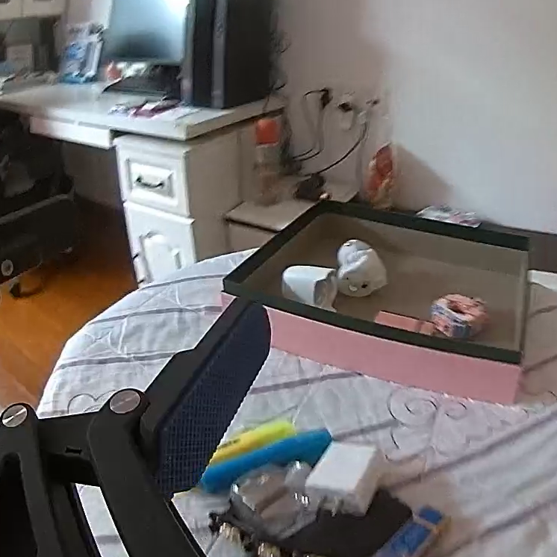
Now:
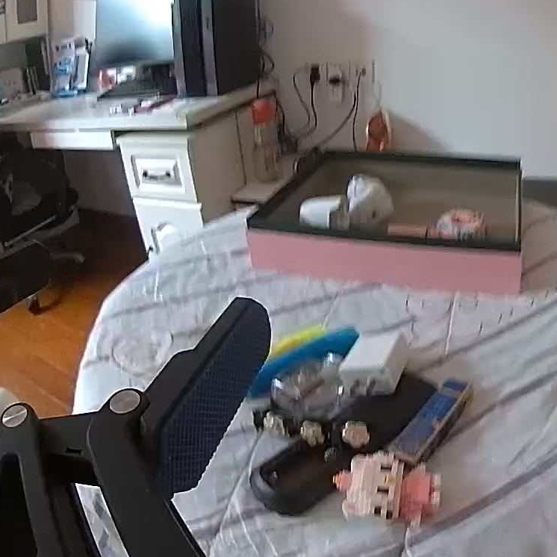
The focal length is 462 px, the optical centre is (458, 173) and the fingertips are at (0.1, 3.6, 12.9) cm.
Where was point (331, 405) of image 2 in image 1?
[294, 518]
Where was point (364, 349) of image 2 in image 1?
[336, 460]
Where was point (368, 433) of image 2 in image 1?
out of view
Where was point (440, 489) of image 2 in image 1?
out of view
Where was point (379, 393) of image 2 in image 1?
[348, 513]
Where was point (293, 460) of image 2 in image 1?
out of view
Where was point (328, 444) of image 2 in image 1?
out of view
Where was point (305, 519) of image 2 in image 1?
out of view
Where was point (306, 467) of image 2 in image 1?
out of view
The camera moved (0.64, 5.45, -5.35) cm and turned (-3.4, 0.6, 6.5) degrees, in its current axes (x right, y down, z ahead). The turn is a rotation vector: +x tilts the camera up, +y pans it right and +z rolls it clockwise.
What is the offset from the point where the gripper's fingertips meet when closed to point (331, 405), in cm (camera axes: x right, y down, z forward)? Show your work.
In image 1: (294, 518)
Lens distortion: too large to triangulate
Depth by eye ≈ 28.1 cm
Right of the camera ≈ -8.7 cm
Down from the camera ≈ 15.9 cm
Offset = (right, down, depth) - fingertips = (-8.7, 15.9, 28.1) - (0.1, 3.6, 12.9) = (-8.8, 12.3, 15.2) cm
If I closed now, would that point be between the fingertips? no
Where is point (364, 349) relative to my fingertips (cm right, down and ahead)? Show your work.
In image 1: (336, 460)
Lens distortion: too large to triangulate
Depth by eye ≈ 31.9 cm
Right of the camera ≈ -6.9 cm
Down from the camera ≈ 13.0 cm
Offset = (right, down, depth) - fingertips = (-6.9, 13.0, 31.9) - (0.1, 3.6, 12.9) = (-7.0, 9.4, 19.0) cm
If I closed now, would that point be between the fingertips? no
